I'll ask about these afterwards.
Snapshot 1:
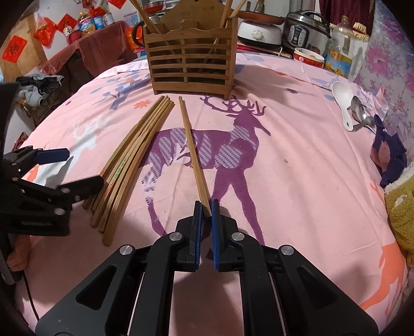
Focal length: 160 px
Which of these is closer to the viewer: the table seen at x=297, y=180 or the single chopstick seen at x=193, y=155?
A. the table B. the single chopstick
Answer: A
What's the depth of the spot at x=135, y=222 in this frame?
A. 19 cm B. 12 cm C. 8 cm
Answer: B
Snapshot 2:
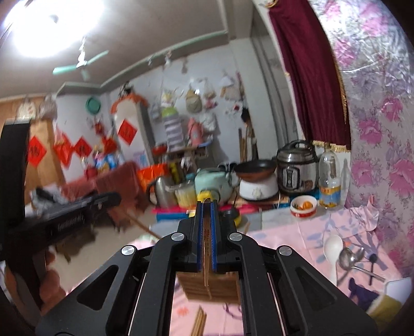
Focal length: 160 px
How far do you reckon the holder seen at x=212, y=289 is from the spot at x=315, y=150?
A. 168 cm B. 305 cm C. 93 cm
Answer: C
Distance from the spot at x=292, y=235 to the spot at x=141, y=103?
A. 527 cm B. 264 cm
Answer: B
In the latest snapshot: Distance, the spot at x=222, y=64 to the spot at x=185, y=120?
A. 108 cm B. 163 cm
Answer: A
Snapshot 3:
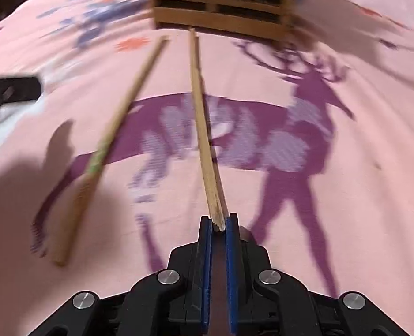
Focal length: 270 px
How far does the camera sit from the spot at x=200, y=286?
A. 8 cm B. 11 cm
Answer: A
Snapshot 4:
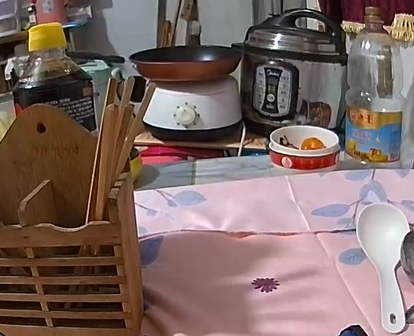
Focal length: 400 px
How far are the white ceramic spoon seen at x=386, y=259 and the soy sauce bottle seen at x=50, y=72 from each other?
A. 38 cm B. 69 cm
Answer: A
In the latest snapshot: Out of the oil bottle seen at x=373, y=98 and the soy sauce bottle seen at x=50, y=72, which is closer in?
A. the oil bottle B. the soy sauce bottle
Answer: B
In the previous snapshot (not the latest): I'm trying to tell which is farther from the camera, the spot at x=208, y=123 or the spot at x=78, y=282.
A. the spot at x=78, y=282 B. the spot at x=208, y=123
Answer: B
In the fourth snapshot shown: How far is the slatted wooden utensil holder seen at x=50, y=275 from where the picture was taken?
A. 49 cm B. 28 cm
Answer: B
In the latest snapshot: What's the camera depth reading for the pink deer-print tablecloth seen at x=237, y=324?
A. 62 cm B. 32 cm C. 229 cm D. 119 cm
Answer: B
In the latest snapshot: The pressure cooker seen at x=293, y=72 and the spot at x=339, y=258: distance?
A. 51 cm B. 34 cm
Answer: A
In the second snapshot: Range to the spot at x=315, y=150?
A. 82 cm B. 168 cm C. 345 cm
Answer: A
